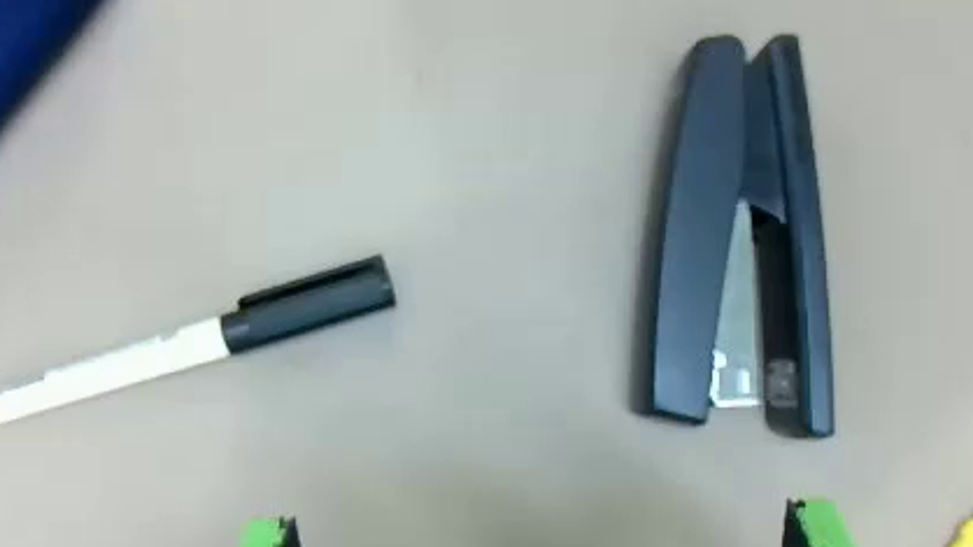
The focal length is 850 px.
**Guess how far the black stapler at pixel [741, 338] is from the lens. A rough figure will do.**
From the lens, the black stapler at pixel [741, 338] is about 24 centimetres away.

